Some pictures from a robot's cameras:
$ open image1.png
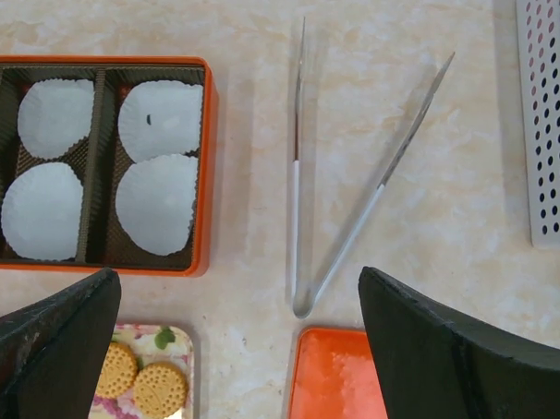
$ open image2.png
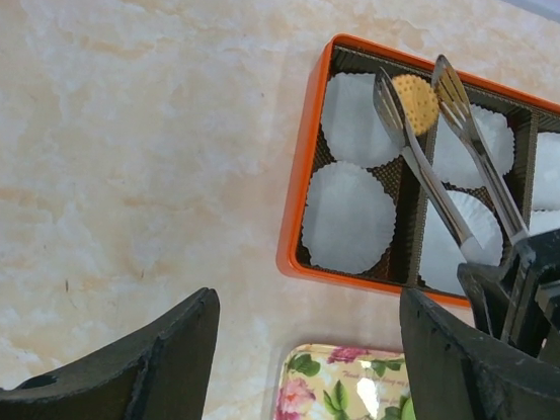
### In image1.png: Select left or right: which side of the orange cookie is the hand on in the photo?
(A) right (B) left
(A) right

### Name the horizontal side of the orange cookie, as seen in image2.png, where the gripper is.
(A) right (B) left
(B) left

